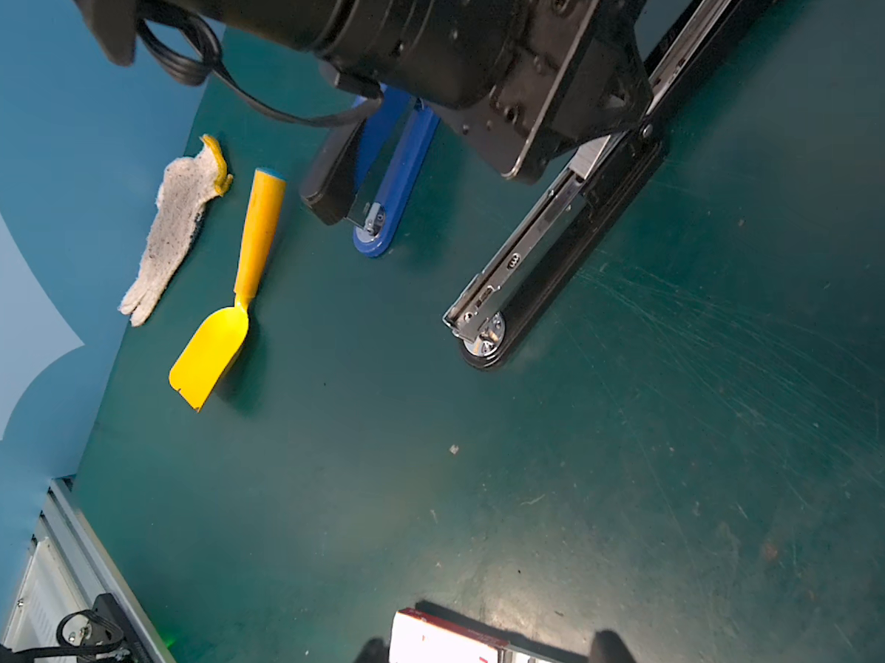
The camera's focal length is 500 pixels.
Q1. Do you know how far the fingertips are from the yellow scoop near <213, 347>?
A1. around 41.9 cm

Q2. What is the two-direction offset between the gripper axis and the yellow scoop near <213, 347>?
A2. left: 23.0 cm, down: 8.6 cm

